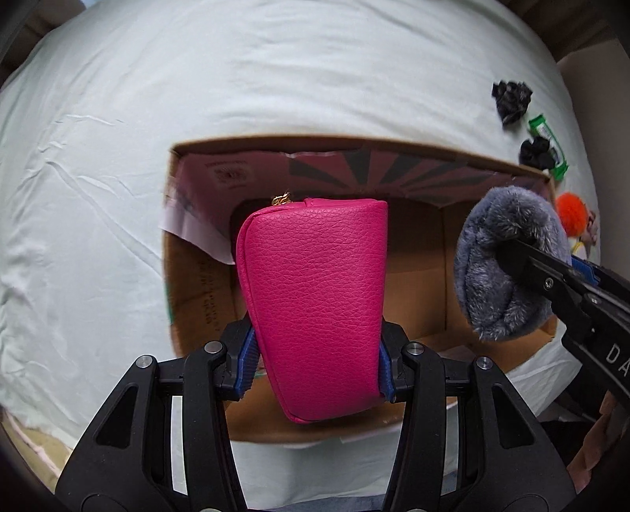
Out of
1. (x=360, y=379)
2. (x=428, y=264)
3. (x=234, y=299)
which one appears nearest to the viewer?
(x=360, y=379)

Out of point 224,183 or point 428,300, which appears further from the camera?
point 428,300

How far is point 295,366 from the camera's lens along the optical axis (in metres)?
0.088

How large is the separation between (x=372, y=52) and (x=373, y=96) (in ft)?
0.257

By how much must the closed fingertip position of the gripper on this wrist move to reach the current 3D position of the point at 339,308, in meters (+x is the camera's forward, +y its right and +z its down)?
(-0.043, 0.009, -0.011)

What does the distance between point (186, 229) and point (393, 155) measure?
12.6cm

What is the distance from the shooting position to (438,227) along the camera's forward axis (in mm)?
220

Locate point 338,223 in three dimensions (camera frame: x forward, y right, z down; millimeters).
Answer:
(88, 9, -7)

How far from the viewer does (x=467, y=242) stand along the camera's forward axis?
4.90 inches

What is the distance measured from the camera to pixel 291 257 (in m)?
0.089

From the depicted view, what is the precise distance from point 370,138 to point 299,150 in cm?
3.9

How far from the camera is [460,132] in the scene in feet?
0.766

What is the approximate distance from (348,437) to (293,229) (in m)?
0.130

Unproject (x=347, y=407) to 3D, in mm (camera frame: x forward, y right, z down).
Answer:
(88, 14, 71)

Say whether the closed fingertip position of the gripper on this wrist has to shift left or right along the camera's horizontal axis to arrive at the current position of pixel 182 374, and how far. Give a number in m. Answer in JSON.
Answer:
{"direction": "left", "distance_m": 0.046}

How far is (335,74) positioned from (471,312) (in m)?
0.259

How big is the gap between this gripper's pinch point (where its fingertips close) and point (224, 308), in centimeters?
7.9

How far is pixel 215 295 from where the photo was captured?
0.513 ft

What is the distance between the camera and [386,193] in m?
0.200

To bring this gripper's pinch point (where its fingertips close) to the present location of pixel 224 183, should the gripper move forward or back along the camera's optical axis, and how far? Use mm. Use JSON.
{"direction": "forward", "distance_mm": 24}

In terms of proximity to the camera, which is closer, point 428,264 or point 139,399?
point 139,399

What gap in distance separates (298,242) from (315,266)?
0.036ft

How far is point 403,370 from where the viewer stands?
7.1 cm

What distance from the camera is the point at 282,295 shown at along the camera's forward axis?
8.9 centimetres

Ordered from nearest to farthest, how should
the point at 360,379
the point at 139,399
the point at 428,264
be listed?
the point at 139,399
the point at 360,379
the point at 428,264

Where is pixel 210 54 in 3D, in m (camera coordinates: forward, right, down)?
(0.204, -0.126, -0.228)

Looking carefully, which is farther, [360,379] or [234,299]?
[234,299]
